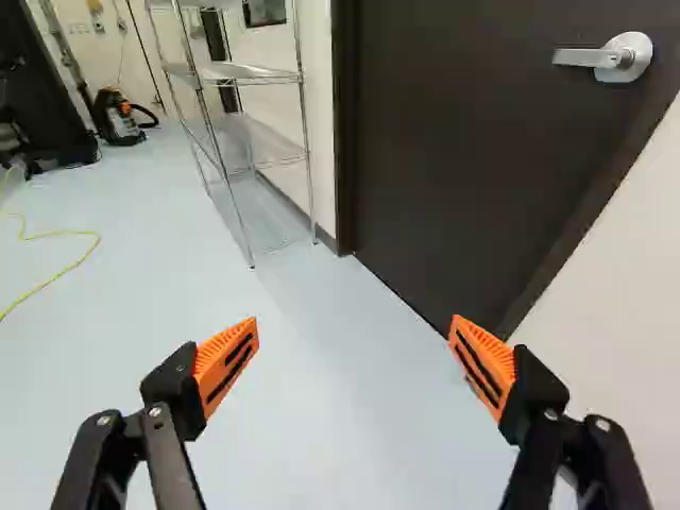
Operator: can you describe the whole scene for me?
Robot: this is an indoor room with a pale floor, a dark closed door on the right and a metal wire shelf rack beside it. a vacuum sits near the back wall and a yellow cord runs across the floor on the left. two orange-tipped gripper fingers reach in from the bottom.
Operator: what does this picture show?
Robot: it shows a gripper's view of a room with a dark door, a wire shelf rack, a vacuum and a yellow cord on the floor.
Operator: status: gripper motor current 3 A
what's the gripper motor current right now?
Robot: the gripper motor current is 3 A.
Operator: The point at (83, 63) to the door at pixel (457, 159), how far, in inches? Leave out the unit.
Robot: 182.5
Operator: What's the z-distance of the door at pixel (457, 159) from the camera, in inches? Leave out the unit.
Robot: 28.6
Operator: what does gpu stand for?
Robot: graphics processing unit
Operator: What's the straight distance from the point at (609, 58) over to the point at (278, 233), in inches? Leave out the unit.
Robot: 60.3
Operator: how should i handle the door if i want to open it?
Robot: grip the lever handle, turn it gently, and then try a light push or pull.
